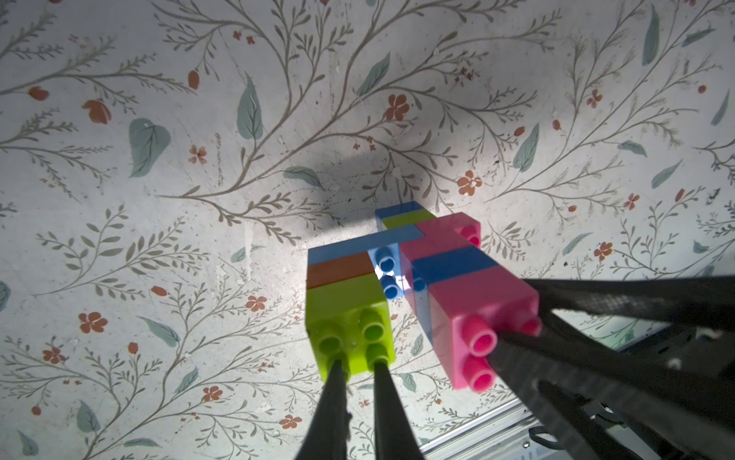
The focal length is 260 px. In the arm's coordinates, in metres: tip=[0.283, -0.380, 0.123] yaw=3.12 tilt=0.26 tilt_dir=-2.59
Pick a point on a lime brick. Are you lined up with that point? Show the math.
Lime brick: at (347, 303)
Spot straight below the gripper: (366, 368)
Error right in the picture ~ -0.005 m
Error up in the picture ~ 0.023 m
Picture right, in the arm's axes = (cos(yaw), sin(yaw)) = (cos(3.12), sin(3.12)) = (-1.000, 0.022)
Picture up, in the arm's axes = (-sin(yaw), cos(yaw)) = (-0.022, -1.000)
Move = error right * picture right + error up * picture up = -0.005 * (-1.000, 0.022) + 0.023 * (-0.022, -1.000) = (0.004, -0.023) m
Target = tip + move = (0.283, -0.380) + (0.004, -0.023) = (0.287, -0.403) m
Length of the move = sqrt(0.004**2 + (-0.023)**2) = 0.023 m
Lined up (within 0.02 m)? 0.023 >= 0.02, so no
